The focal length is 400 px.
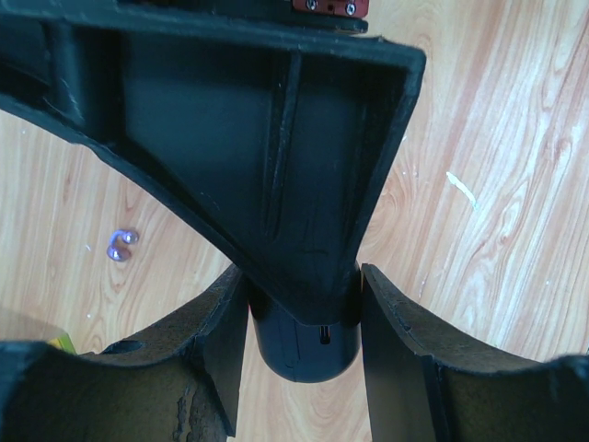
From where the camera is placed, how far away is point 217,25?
0.066 meters

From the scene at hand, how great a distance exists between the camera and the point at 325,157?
0.295ft

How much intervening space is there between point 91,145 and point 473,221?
0.856ft

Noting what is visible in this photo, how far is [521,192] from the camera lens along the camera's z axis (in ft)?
0.881

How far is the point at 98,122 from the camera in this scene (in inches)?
3.04

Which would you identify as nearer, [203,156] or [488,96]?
[203,156]

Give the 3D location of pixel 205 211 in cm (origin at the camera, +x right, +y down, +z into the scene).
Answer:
(-2.1, -0.2, 9.4)

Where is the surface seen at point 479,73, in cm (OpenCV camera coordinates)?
(12.9, -10.2, 27.0)

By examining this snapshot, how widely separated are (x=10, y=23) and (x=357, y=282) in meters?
0.109

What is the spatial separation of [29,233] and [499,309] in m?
0.418

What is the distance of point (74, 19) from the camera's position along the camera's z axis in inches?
2.50

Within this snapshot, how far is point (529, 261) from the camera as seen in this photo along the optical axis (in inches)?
10.63

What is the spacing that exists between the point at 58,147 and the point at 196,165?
346 millimetres

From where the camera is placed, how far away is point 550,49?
0.257 metres

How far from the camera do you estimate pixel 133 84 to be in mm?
79

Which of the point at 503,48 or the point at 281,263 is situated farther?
the point at 503,48

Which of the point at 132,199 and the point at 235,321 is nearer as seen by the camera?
the point at 235,321
